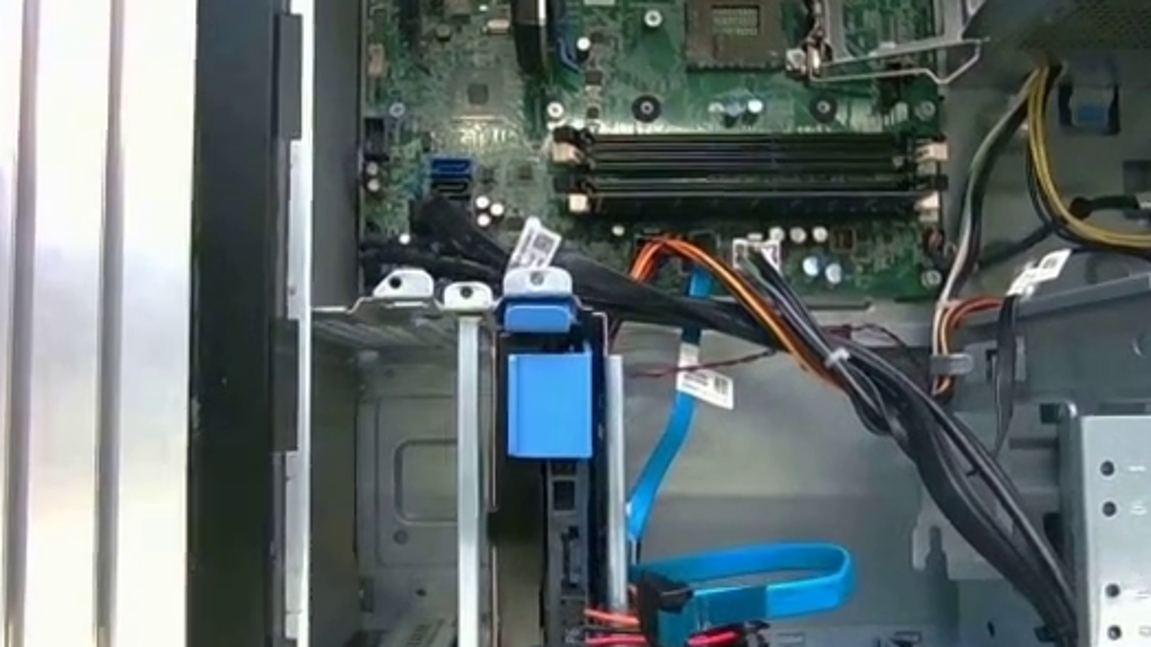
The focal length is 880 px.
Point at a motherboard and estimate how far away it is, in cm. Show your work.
Position in the image: (621, 16)
Opposite edges: (366, 56), (903, 56)
Span in pixels = 903 - 366 = 537 px
True span ≈ 22.5 cm
Distance = focal length · true span / span in pixels = 880 · 22.5 / 537 = 36.9 cm
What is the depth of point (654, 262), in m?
0.341
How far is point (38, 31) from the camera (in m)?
0.393
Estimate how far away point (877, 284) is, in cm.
37.0
